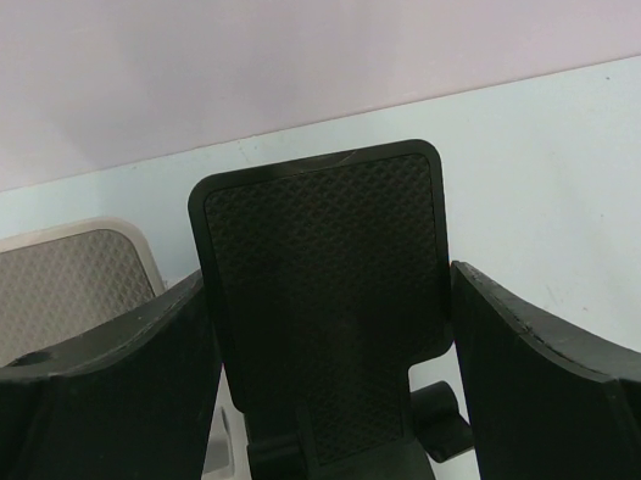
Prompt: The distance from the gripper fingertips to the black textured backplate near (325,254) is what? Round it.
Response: 1 inch

